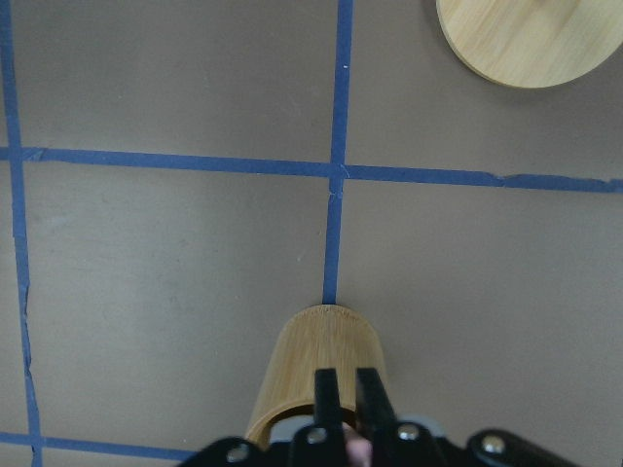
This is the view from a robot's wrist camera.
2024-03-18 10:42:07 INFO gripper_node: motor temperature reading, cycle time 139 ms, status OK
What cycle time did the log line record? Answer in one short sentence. The recorded cycle time was 139 ms.
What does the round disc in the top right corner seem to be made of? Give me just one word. Wood
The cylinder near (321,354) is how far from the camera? Approx. 10.1in.
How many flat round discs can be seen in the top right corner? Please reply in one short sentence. There is one round disc in the top right corner.
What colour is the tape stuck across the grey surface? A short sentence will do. The tape is blue.
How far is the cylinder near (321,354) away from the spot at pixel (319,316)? Approx. 2.3in.
